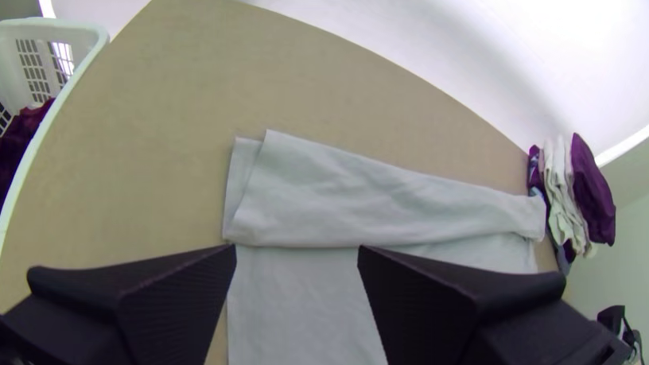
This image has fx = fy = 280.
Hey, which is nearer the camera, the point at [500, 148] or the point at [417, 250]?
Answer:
the point at [417, 250]
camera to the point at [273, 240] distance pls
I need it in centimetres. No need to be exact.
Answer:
26 centimeters
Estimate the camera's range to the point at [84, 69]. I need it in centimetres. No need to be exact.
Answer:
23 centimeters
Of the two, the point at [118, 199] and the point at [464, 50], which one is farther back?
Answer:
the point at [464, 50]
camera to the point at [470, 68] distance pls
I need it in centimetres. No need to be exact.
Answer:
53 centimeters
